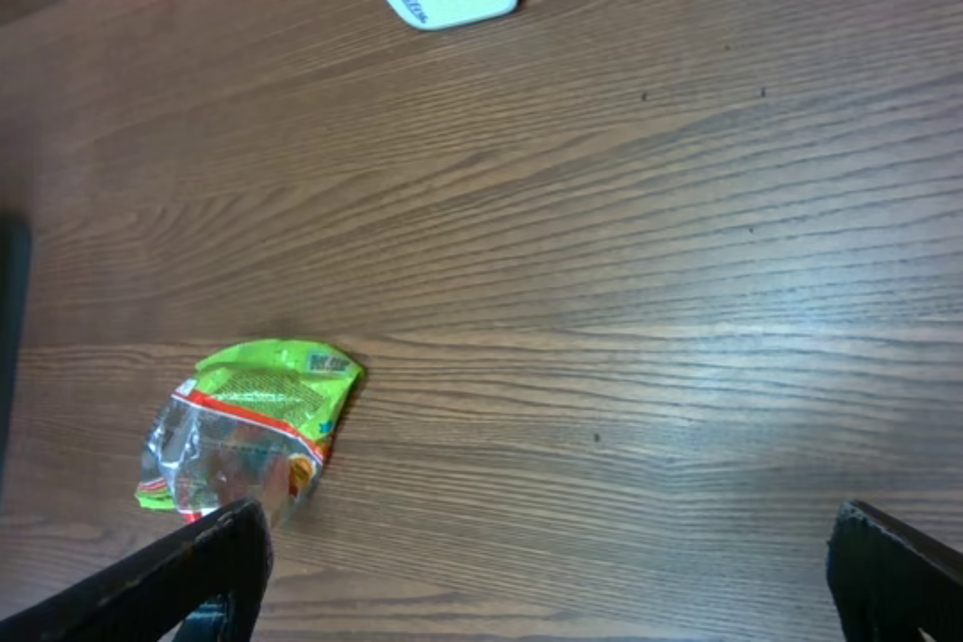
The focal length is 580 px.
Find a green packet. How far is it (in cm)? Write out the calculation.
Pixel: (239, 439)
Edge pixels: (172, 398), (324, 465)
Size in pixels = √((324 - 172)² + (465 - 398)²) = 166 px
Real size ≈ 10.6 cm
Depth = focal length · real size / size in pixels = 580 · 10.6 / 166 = 37.0 cm
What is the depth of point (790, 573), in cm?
28.6
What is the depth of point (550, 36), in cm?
37.1
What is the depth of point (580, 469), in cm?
33.6
